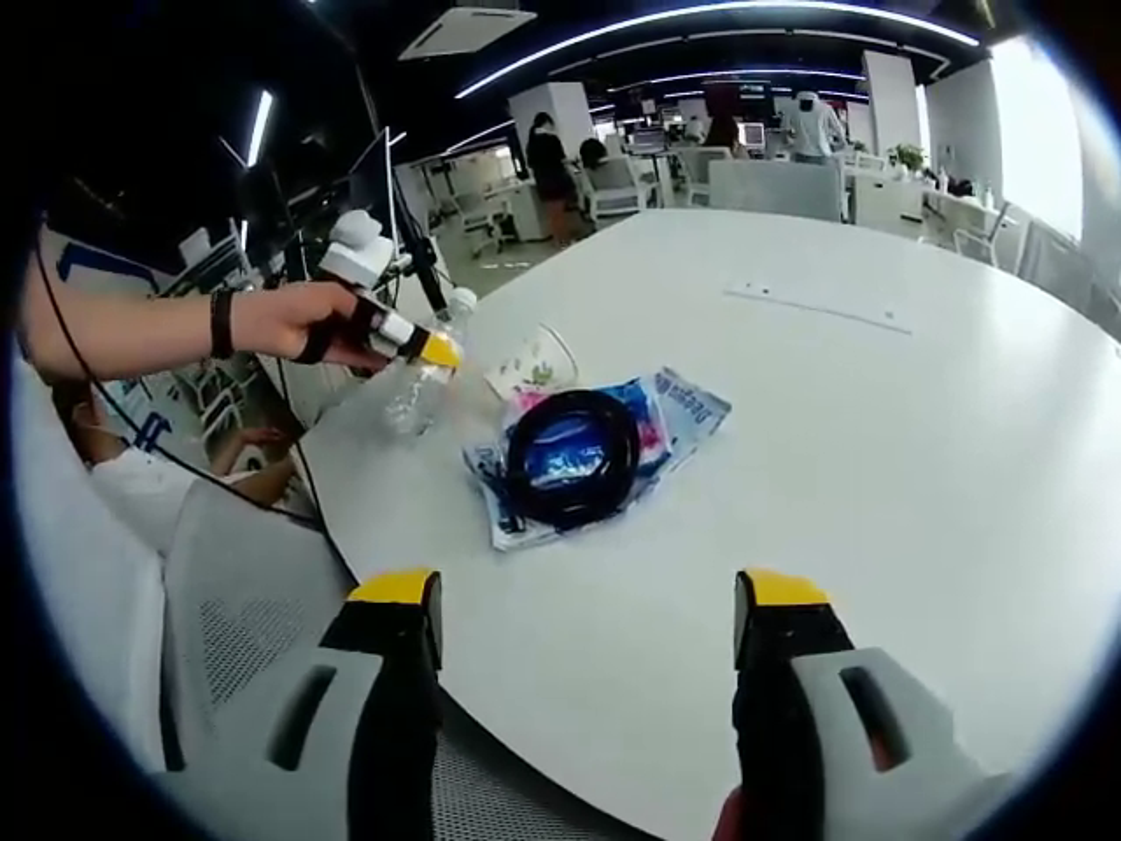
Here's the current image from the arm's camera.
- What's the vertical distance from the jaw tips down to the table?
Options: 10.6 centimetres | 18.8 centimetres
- 10.6 centimetres
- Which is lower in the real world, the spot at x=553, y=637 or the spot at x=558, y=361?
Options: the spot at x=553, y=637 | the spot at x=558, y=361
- the spot at x=553, y=637
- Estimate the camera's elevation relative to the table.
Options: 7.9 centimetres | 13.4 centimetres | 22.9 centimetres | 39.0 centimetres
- 22.9 centimetres
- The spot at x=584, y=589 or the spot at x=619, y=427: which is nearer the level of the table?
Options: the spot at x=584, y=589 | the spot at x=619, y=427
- the spot at x=584, y=589
